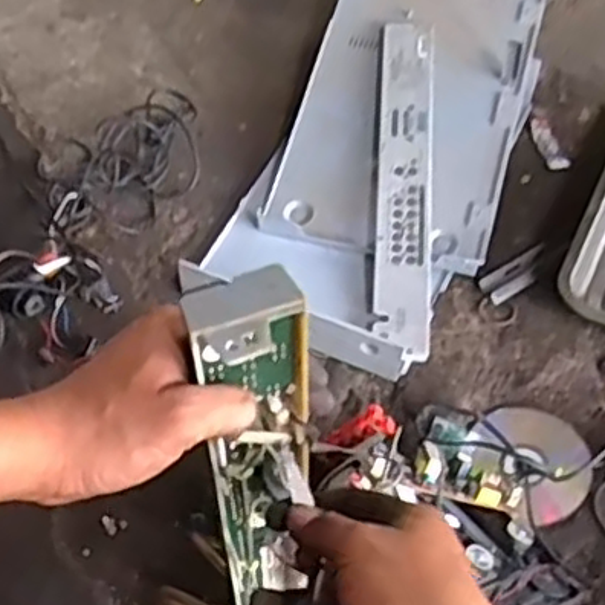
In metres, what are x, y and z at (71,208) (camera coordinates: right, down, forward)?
(-0.244, -0.098, 0.940)

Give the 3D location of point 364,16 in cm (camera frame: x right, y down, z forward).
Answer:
(7.0, -32.6, 105.6)

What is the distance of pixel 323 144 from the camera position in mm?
995

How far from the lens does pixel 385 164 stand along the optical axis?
0.96 metres

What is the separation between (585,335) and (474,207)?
0.17 m

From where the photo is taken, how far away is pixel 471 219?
93.3 cm

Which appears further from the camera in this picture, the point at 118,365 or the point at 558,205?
the point at 558,205

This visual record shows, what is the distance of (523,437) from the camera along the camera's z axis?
0.80m

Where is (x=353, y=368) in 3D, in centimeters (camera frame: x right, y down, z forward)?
(4.9, 6.5, 85.8)

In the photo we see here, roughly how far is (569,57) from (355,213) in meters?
0.37

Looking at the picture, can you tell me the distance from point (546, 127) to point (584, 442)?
409 mm

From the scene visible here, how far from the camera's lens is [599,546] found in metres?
0.75

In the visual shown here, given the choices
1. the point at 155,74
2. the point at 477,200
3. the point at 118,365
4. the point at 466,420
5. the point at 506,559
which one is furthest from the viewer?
the point at 155,74

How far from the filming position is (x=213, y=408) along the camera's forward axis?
0.40m

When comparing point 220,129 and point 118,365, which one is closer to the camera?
point 118,365

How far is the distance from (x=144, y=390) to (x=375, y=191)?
587 mm

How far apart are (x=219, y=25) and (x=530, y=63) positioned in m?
0.39

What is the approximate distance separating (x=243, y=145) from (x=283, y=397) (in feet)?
1.97

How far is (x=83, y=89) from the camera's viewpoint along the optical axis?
3.506 feet

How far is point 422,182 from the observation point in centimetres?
94.7

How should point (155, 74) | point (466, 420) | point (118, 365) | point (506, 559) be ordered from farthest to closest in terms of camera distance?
point (155, 74) → point (466, 420) → point (506, 559) → point (118, 365)

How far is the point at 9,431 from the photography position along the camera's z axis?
1.254 ft
